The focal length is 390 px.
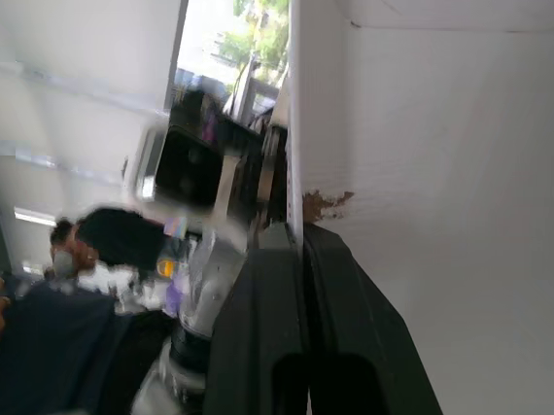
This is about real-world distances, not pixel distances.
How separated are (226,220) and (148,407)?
22.1cm

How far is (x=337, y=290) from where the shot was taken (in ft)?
0.224

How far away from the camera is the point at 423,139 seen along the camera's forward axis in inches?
4.79

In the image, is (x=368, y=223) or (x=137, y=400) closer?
(x=368, y=223)

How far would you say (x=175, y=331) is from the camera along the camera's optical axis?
317 millimetres

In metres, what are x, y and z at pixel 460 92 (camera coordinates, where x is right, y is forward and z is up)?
(0.060, 0.127, 0.038)

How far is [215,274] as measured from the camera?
0.295m

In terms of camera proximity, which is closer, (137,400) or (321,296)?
(321,296)

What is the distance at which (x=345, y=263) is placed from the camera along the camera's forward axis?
74 mm

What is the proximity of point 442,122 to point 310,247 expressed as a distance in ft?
0.242

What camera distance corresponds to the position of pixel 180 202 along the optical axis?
0.190m

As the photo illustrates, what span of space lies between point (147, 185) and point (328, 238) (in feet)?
0.401

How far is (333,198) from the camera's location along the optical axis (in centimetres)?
11.4

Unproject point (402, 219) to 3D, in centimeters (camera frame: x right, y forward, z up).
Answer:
(3.8, 11.6, -0.3)

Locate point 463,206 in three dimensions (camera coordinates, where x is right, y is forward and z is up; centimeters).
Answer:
(5.7, 12.0, 0.0)

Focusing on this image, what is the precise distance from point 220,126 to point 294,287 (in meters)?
0.149

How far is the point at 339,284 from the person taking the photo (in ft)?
0.228

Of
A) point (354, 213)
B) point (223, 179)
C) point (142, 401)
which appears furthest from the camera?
point (142, 401)

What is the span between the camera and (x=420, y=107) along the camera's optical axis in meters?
0.124

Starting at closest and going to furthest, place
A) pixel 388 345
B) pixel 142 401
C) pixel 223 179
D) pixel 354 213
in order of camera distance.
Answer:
1. pixel 388 345
2. pixel 354 213
3. pixel 223 179
4. pixel 142 401

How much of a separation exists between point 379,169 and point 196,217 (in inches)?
4.44

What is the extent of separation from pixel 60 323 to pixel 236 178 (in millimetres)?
921

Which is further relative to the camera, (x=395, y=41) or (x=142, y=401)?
(x=142, y=401)
